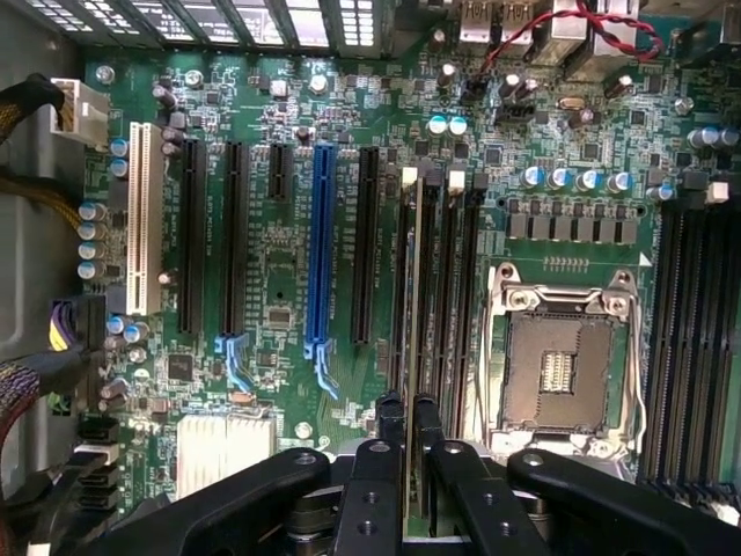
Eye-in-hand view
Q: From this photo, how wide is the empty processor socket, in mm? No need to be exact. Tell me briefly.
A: Approximately 48 mm.
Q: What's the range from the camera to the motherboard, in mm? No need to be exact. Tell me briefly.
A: Around 219 mm.
